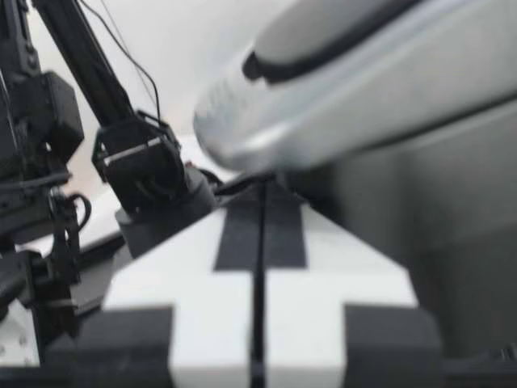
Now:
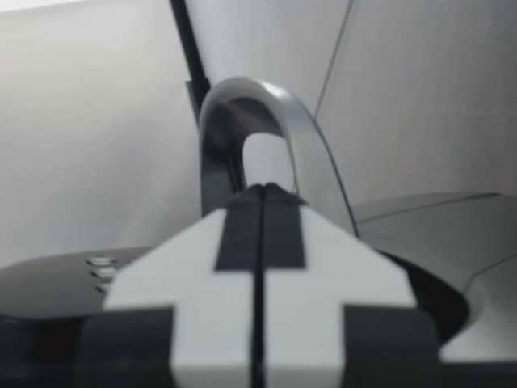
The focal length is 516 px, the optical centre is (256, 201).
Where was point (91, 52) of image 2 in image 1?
out of view
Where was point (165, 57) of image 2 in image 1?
out of view
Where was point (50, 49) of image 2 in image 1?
out of view
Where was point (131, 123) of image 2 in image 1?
out of view
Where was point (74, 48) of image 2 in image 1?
out of view
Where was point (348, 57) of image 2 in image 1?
out of view
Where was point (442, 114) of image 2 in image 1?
out of view
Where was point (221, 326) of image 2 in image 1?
moved
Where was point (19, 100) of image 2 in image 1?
out of view
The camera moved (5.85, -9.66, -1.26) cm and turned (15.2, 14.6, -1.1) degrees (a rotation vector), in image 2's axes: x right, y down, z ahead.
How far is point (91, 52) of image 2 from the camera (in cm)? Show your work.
Match in image 1: out of view, so can't triangulate
Estimated depth ≈ 83.9 cm
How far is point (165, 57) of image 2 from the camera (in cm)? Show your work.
Match in image 1: out of view, so can't triangulate
Estimated depth ≈ 86.2 cm
